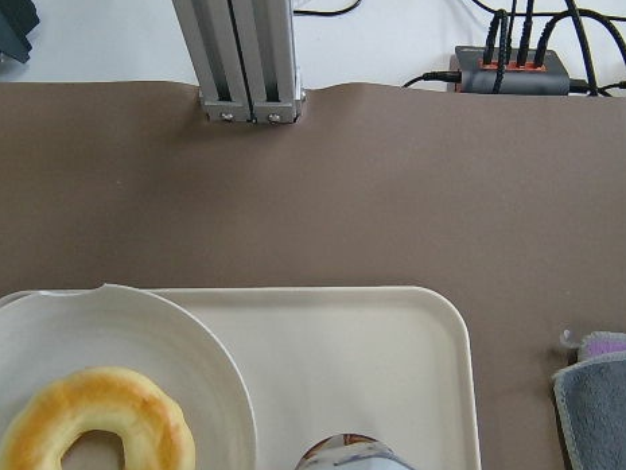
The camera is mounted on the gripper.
- what depth is point (220, 194) at
A: 42.6 cm
B: 28.7 cm
C: 63.4 cm
D: 19.3 cm
- A
- Report the depth value at point (364, 265).
A: 40.6 cm
B: 84.1 cm
C: 9.5 cm
D: 19.6 cm
- A
- the depth at point (498, 16)?
A: 53.4 cm
B: 199.1 cm
C: 103.1 cm
D: 27.7 cm
- A
- Camera distance of point (295, 198)?
A: 42.4 cm
B: 201.6 cm
C: 71.3 cm
D: 119.9 cm
- A
- distance from point (220, 194) to point (295, 198)?
A: 7.8 cm
B: 11.8 cm
C: 5.2 cm
- C
- Between point (271, 317) and point (553, 39), what's closest to the camera?
A: point (271, 317)
B: point (553, 39)
- A
- What's the distance to point (302, 233) from the camera position?
A: 29.6 cm
B: 58.2 cm
C: 41.5 cm
- C
- Calculate the distance from point (553, 39) to point (364, 265).
A: 51.5 cm
B: 32.3 cm
- B
